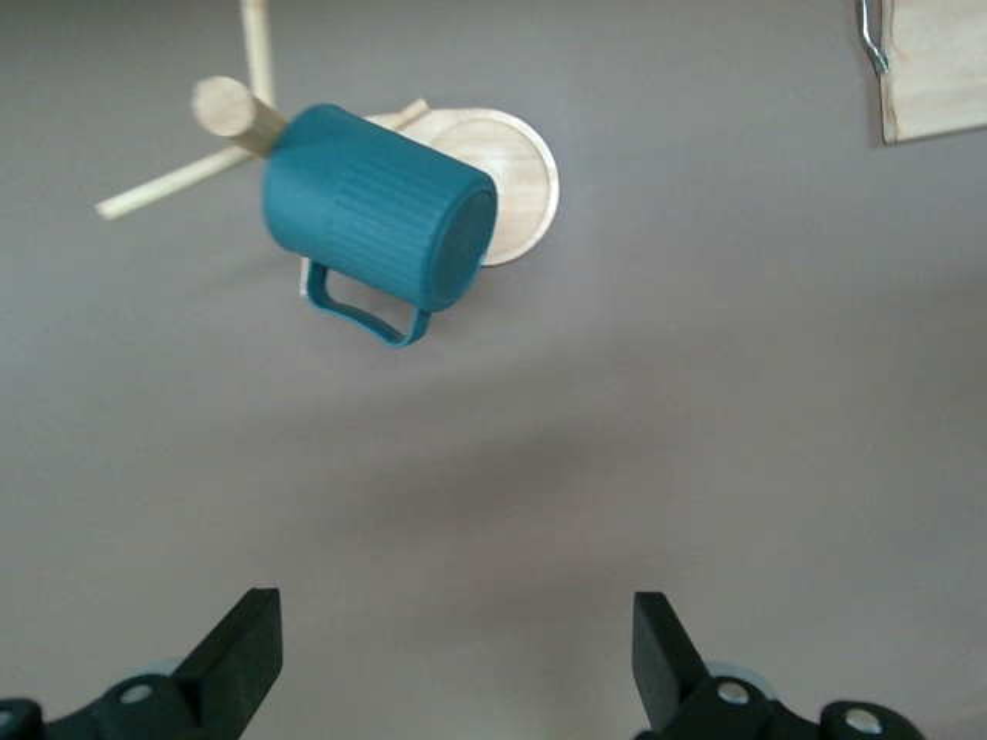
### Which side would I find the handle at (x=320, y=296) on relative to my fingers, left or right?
I'm going with left.

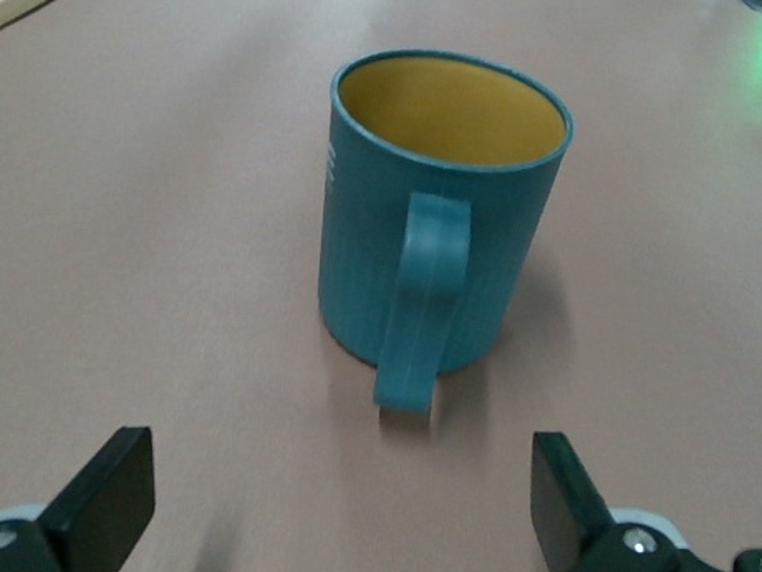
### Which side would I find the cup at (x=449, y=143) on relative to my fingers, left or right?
I'm going with right.

